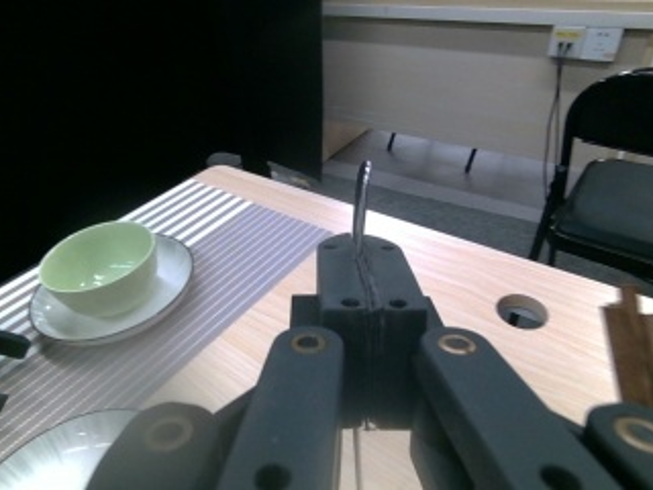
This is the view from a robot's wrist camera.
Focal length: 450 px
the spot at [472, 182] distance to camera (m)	1.94
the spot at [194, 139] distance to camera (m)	1.74
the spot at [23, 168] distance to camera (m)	1.25
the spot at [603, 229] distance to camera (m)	0.92
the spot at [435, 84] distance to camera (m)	1.60
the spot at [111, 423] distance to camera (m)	0.35
